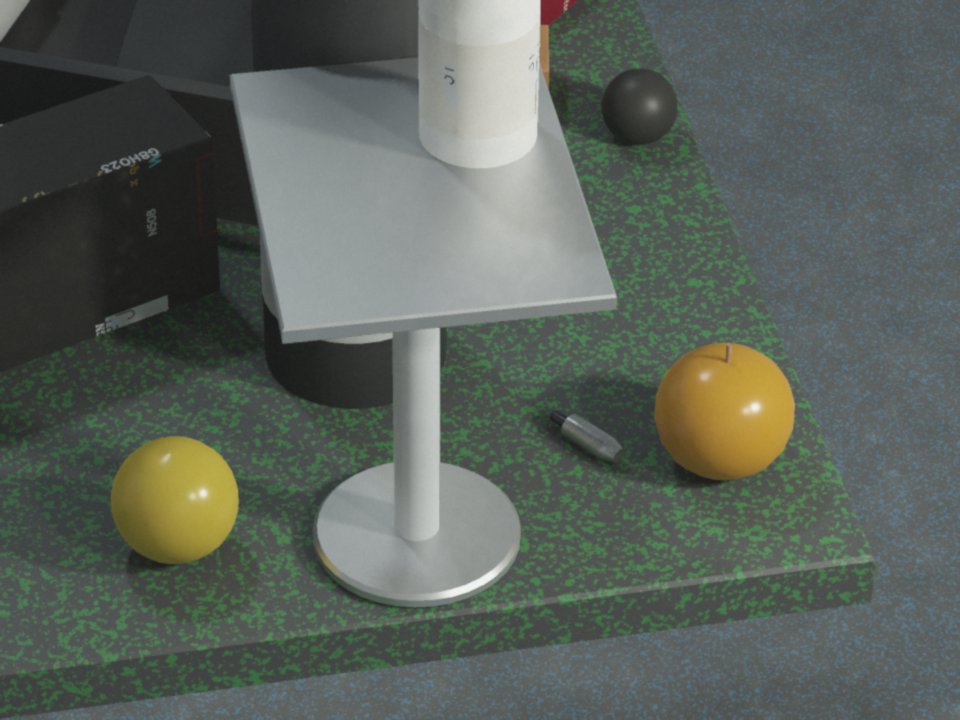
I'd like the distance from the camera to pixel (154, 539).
about 4.9 ft
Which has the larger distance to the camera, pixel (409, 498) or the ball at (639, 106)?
the ball at (639, 106)
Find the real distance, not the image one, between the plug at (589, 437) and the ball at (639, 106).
about 0.8 ft
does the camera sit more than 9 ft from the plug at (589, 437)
no
